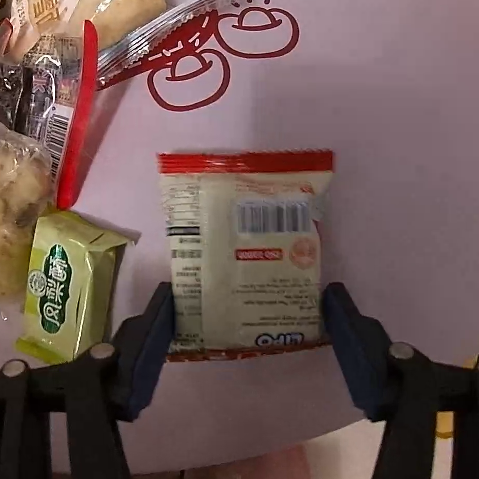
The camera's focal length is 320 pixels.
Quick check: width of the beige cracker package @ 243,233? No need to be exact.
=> 5 cm
